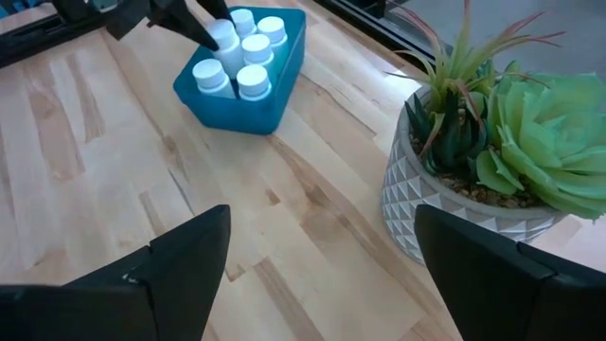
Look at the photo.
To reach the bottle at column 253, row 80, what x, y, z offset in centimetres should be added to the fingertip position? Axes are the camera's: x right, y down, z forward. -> -6.4, -11.8, 23.9
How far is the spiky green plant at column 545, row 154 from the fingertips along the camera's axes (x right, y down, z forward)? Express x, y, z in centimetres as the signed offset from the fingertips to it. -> 12.2, -2.6, 5.6
